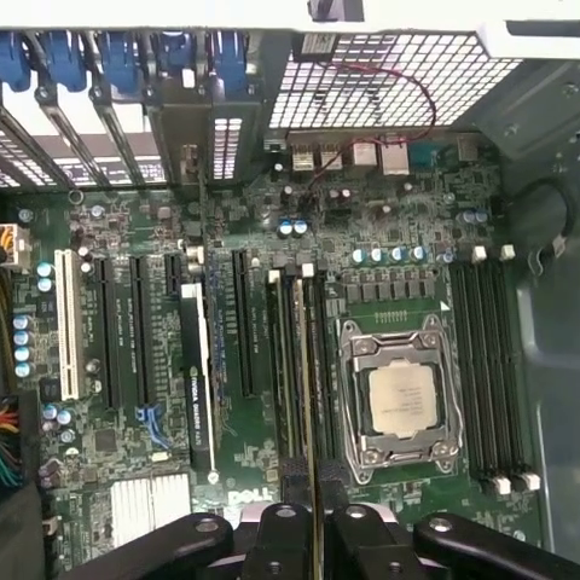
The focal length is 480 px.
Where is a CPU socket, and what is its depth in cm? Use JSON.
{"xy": [402, 400], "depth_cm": 30.1}
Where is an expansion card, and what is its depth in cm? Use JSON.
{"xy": [192, 364], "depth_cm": 22.4}
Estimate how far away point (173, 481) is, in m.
0.277
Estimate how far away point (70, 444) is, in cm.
27.8
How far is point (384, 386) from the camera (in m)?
0.300
